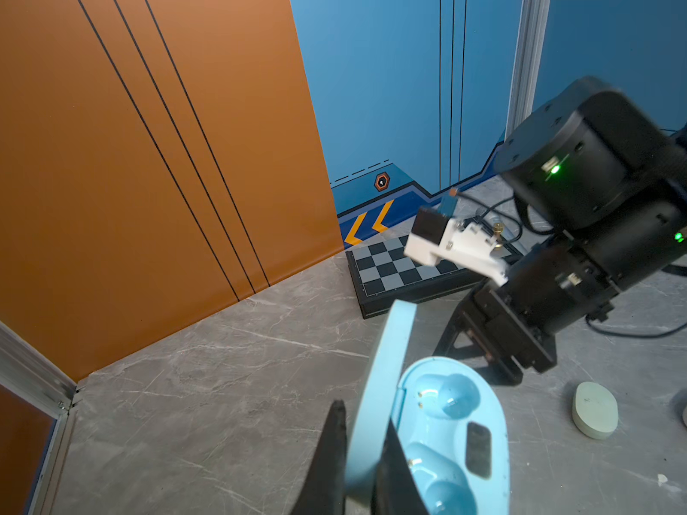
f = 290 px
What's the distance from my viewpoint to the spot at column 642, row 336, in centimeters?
40.1 cm.
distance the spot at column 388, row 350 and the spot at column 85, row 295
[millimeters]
648 mm.
